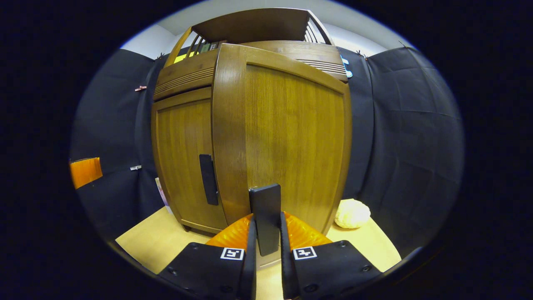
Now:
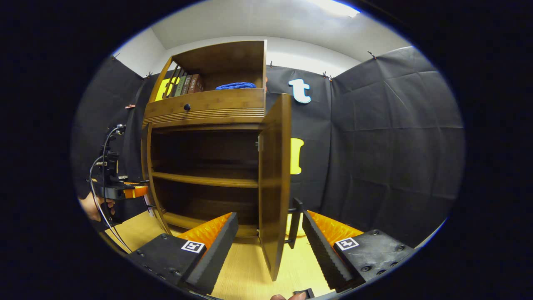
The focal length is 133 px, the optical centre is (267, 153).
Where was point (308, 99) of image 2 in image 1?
[350, 74]
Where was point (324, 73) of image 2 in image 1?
[358, 51]
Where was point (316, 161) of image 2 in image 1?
[362, 141]
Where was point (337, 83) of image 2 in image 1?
[374, 62]
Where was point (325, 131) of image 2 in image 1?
[369, 109]
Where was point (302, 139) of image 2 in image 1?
hidden
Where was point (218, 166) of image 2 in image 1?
hidden
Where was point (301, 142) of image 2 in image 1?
hidden
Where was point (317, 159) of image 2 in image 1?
[363, 139]
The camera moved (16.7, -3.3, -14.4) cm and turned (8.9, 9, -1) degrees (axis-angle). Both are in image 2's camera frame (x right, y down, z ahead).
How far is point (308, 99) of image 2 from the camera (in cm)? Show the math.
Match in image 1: (350, 74)
Lens distortion: too large to triangulate
Depth ≈ 106.5 cm
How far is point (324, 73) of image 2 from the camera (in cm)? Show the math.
Match in image 1: (358, 51)
Lens distortion: too large to triangulate
Depth ≈ 111.5 cm
